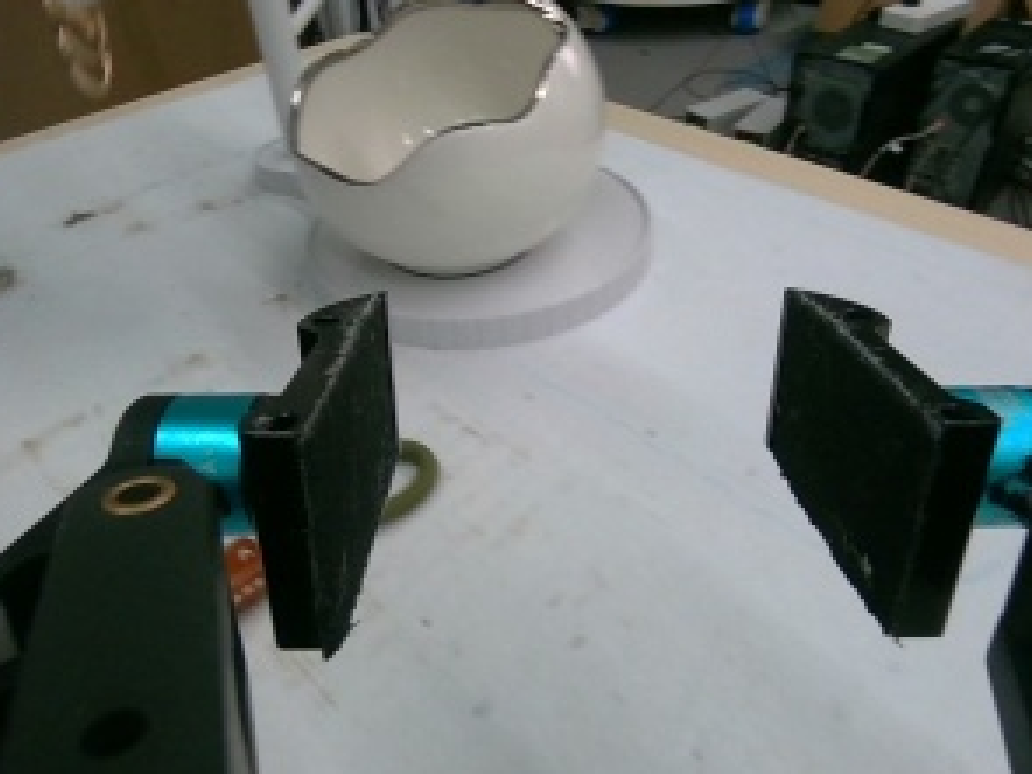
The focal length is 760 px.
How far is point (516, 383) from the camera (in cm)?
30.0
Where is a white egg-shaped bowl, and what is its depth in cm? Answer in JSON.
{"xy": [446, 138], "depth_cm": 26.7}
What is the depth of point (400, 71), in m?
0.361
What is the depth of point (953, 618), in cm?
21.3
